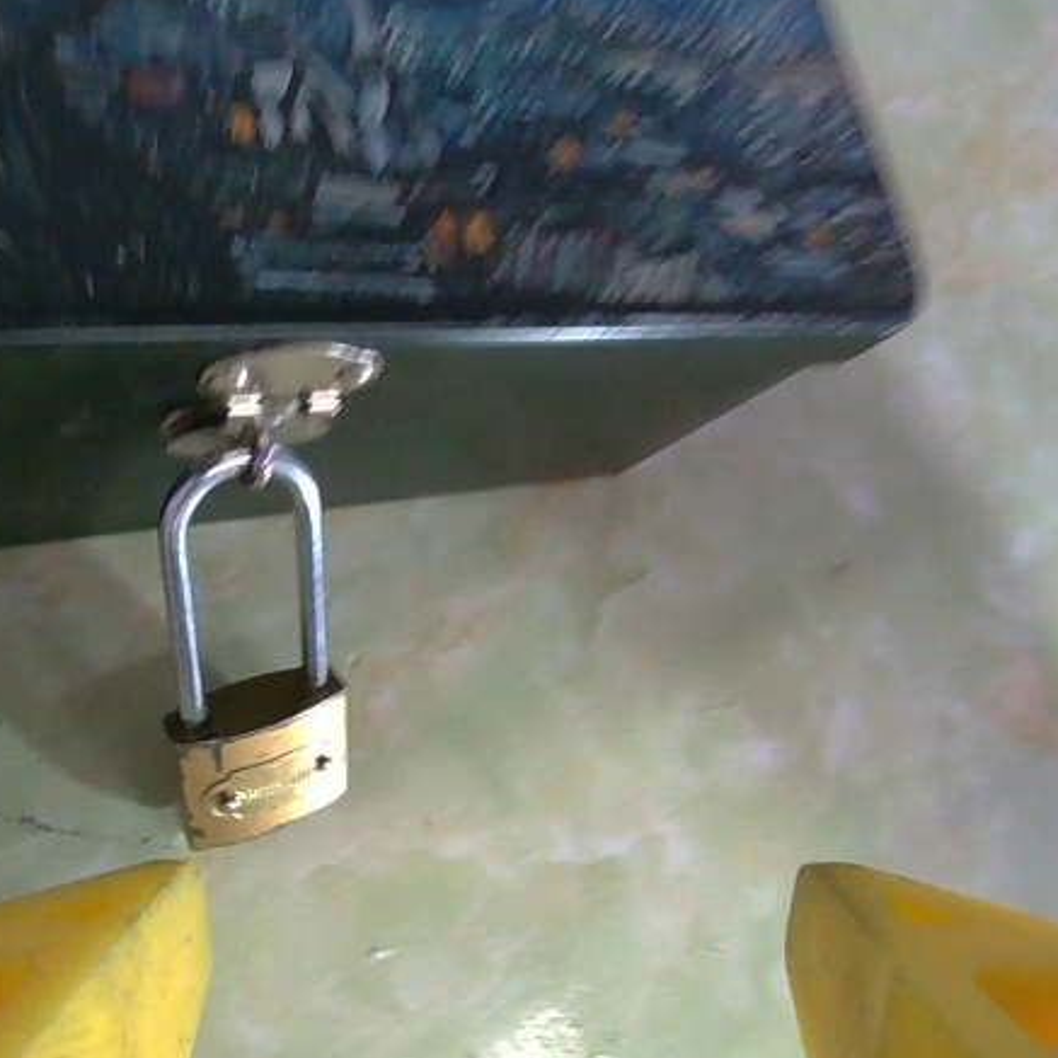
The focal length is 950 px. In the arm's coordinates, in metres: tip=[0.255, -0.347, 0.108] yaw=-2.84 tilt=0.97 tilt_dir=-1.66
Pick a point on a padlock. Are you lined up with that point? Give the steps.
Padlock: at (262, 742)
Spot straight below the gripper: (249, 871)
Offset right in the picture ≈ -0.006 m
Offset up in the picture ≈ 0.020 m
Picture right, in the arm's axes = (cos(yaw), sin(yaw)) = (cos(-2.84), sin(-2.84)) = (-0.955, -0.297)
Picture up, in the arm's axes = (-sin(yaw), cos(yaw)) = (0.297, -0.955)
Move = offset right × picture right + offset up × picture up = -0.006 × (-0.955, -0.297) + 0.020 × (0.297, -0.955) = (0.012, -0.017) m
New position = tip + move = (0.255, -0.347) + (0.012, -0.017) = (0.267, -0.364) m
Distance to move = √(0.012² + (-0.017)²) = 0.021 m
Lined up (within 0.02 m)? 0.021 ≥ 0.02, so no
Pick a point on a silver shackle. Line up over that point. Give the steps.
Silver shackle: at (262, 468)
Spot straight below the gripper: (249, 871)
Offset right in the picture ≈ -0.020 m
Offset up in the picture ≈ 0.051 m
Picture right, in the arm's axes = (cos(yaw), sin(yaw)) = (cos(-2.84), sin(-2.84)) = (-0.955, -0.297)
Picture up, in the arm's axes = (-sin(yaw), cos(yaw)) = (0.297, -0.955)
Move = offset right × picture right + offset up × picture up = -0.020 × (-0.955, -0.297) + 0.051 × (0.297, -0.955) = (0.034, -0.043) m
New position = tip + move = (0.255, -0.347) + (0.034, -0.043) = (0.289, -0.390) m
Distance to move = √(0.034² + (-0.043)²) = 0.055 m
Lined up to begin with (within 0.02 m)? 0.055 ≥ 0.02, so no
